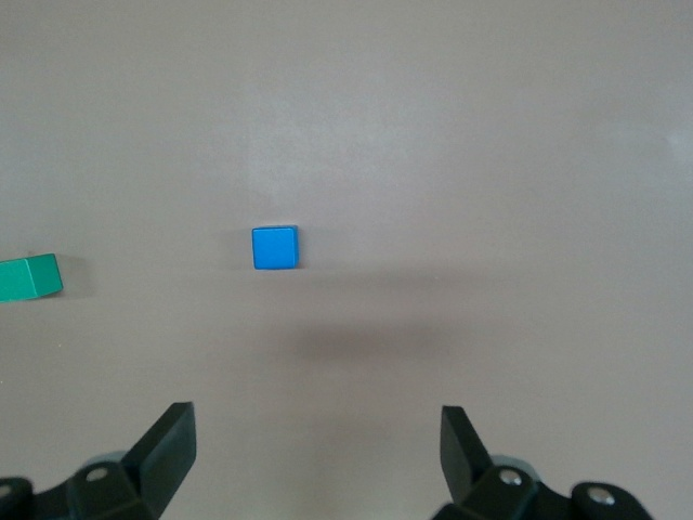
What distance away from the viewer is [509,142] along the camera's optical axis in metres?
0.532

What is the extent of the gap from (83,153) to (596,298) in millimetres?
698

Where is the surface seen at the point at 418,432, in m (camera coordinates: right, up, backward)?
(0.098, -0.242, -0.589)

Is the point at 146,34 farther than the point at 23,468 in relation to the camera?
No

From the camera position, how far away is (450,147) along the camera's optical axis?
0.532m

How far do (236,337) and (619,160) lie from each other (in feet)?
1.819

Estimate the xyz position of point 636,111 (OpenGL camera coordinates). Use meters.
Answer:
(0.365, 0.192, -0.528)

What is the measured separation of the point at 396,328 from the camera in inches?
22.30

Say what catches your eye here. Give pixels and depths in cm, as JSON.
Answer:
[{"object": "green block", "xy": [27, 277], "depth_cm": 50.3}, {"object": "blue block", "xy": [275, 246], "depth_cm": 49.9}]

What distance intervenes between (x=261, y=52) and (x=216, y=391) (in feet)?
1.468

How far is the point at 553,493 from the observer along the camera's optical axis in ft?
0.352

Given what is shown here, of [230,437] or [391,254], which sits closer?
[391,254]

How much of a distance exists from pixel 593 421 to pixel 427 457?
243 millimetres

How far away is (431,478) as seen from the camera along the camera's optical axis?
1.969 ft

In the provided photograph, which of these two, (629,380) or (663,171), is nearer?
(663,171)

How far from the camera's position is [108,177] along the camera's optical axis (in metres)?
0.531

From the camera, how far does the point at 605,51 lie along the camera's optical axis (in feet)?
1.697

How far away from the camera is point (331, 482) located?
1.966 ft
